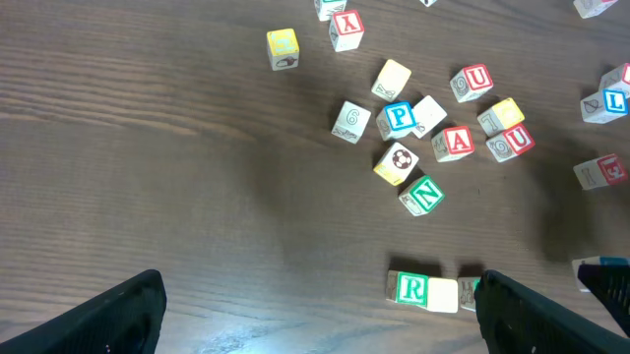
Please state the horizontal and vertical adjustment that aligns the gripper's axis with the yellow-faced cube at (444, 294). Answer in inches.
right by 4.8; down by 6.3
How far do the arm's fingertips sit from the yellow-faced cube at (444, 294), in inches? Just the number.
9.9
